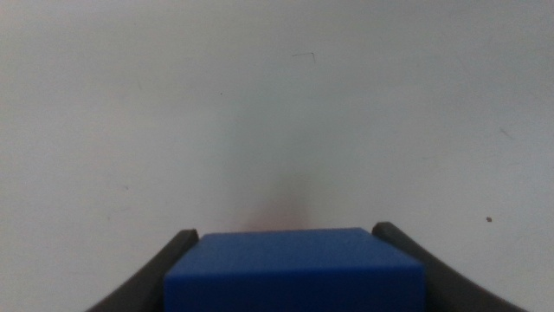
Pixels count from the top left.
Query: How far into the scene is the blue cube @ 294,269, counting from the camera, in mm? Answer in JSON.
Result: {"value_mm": 92}
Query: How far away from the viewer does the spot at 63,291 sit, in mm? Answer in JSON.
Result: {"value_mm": 221}
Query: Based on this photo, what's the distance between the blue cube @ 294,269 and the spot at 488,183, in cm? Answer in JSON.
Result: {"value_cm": 20.2}
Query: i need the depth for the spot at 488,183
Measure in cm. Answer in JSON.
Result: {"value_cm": 24.9}
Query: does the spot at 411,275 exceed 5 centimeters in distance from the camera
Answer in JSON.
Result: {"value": true}
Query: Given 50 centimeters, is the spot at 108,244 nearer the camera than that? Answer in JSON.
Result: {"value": true}
